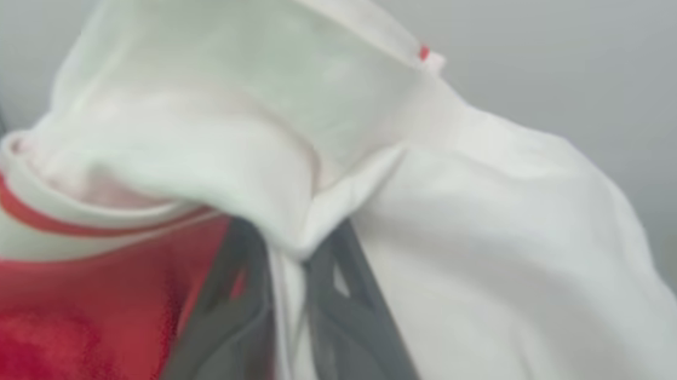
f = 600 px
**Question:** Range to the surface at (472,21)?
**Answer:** 50.0cm or so.

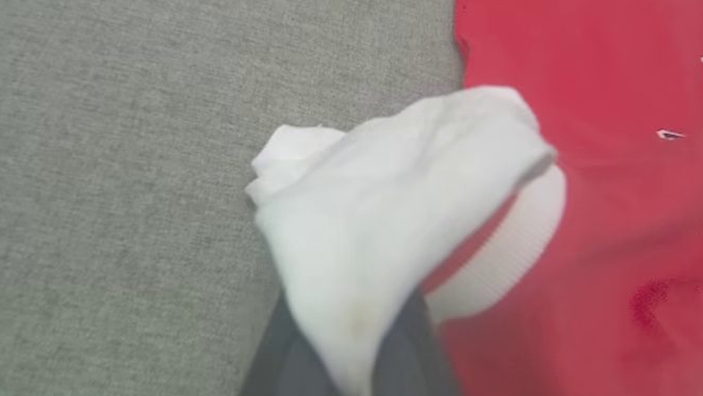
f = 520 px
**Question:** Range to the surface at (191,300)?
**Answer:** 15.6cm or so.

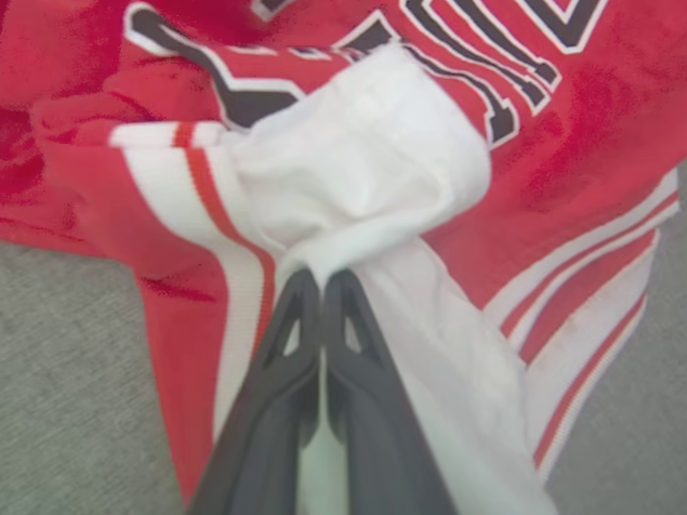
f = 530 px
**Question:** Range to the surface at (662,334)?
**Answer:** 18.3cm or so.

